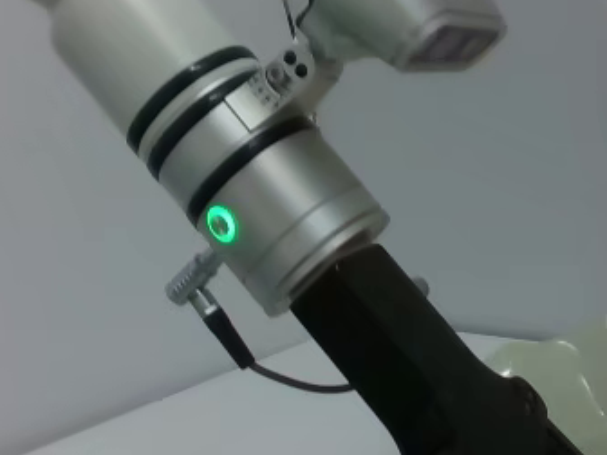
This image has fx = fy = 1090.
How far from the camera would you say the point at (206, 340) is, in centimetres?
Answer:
101.4
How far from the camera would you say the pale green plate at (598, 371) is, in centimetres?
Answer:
64.1
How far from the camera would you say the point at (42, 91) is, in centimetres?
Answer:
93.4
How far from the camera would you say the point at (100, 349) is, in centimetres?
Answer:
97.1
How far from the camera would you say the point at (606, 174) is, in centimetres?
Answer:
74.1
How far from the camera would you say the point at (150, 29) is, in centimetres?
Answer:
40.5
